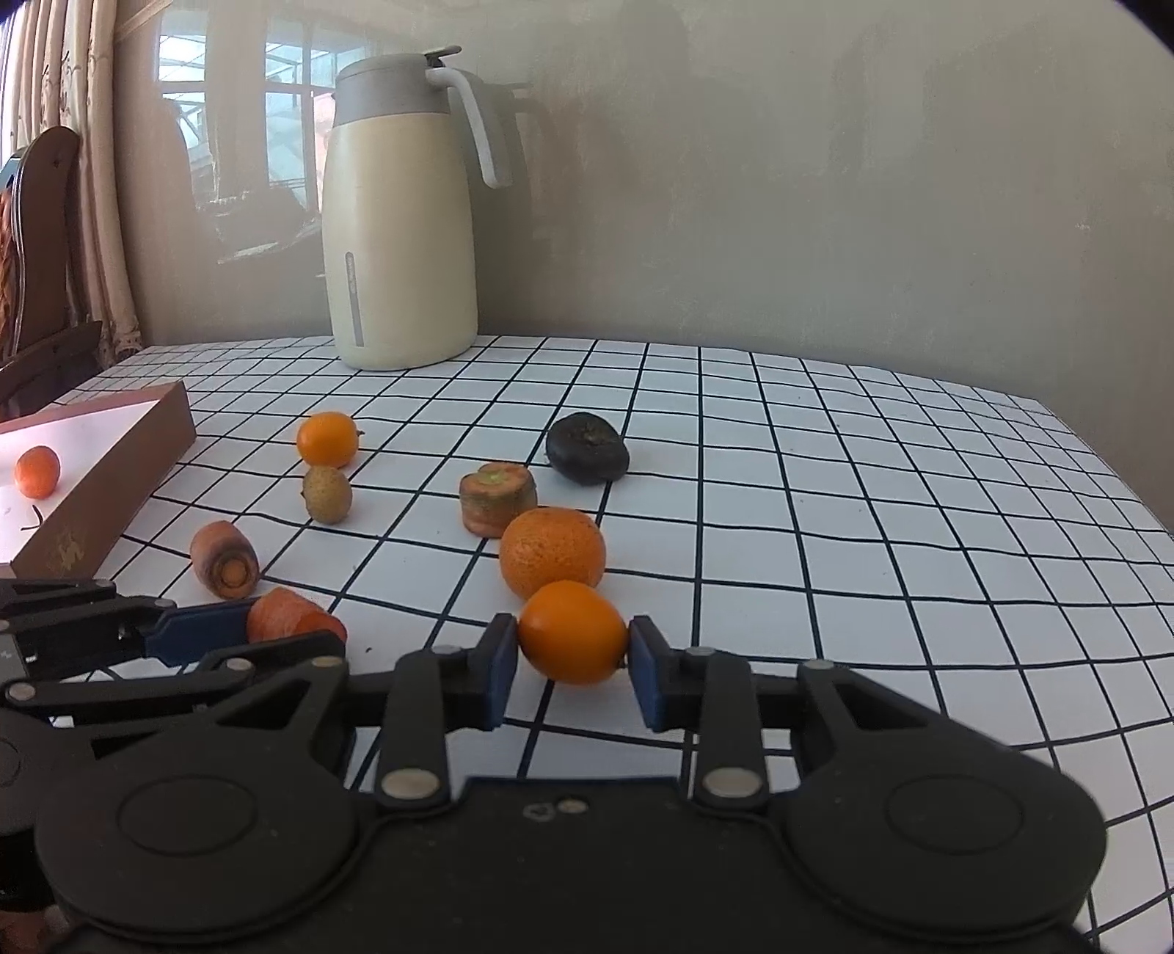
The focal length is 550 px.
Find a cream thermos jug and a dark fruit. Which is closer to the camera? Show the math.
Cream thermos jug: at (397, 220), depth: about 37.4 cm
Dark fruit: at (585, 448), depth: about 27.6 cm
Compare the depths: 27.6 < 37.4
Closer: dark fruit
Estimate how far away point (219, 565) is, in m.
0.192
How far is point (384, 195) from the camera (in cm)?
36.2
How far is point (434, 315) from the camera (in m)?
0.426
